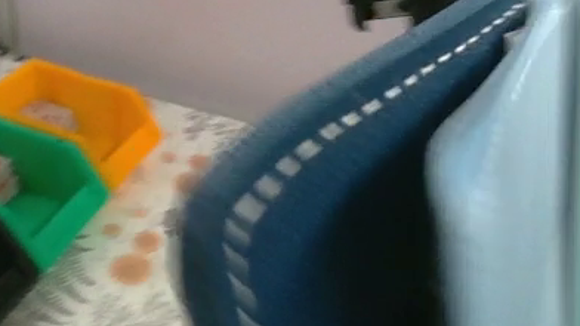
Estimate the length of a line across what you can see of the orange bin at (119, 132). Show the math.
True size ≈ 18.4 cm
Edges: (11, 72), (147, 153)
Apparent size = √((147 - 11)² + (153 - 72)²) = 158 px
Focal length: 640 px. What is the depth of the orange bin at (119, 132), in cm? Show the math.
Distance = focal length × true size / apparent size = 640 × 18.4 / 158 = 74.5 cm
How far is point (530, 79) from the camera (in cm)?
7.3
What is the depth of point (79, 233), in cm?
62.1
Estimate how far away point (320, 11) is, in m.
0.803
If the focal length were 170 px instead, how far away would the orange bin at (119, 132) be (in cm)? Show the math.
Distance = focal length × true size / apparent size = 170 × 18.4 / 158 = 19.8 cm
